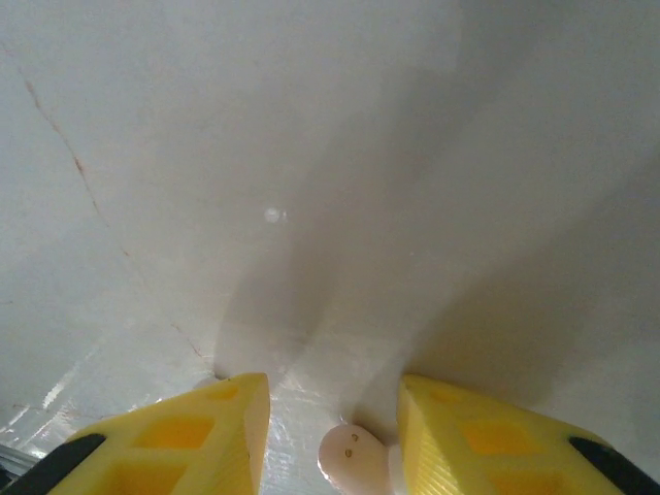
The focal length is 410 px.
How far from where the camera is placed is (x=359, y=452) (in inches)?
3.77

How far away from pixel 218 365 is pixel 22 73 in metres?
0.081

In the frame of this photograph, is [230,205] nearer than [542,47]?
No

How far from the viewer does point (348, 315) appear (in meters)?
0.083

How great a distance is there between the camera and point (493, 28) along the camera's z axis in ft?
0.154

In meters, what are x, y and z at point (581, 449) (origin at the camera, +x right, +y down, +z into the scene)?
(0.038, 0.030, 0.060)

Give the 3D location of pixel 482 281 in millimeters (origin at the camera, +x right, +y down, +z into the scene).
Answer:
(25, 6, 67)

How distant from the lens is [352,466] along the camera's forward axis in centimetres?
9.4

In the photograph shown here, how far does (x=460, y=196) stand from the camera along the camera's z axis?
0.197 ft

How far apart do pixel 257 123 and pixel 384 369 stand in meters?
0.057

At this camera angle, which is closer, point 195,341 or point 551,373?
point 551,373

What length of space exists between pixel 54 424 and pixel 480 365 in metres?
0.224

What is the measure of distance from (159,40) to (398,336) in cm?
6.7

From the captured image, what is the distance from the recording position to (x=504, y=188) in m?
0.057

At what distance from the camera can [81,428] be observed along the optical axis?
0.193 metres

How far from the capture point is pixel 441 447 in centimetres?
6.2

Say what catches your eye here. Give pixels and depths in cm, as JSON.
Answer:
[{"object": "tiny pale pink plastic earbud", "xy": [349, 453], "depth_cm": 9.6}, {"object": "white table", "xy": [310, 154], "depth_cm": 6.5}]
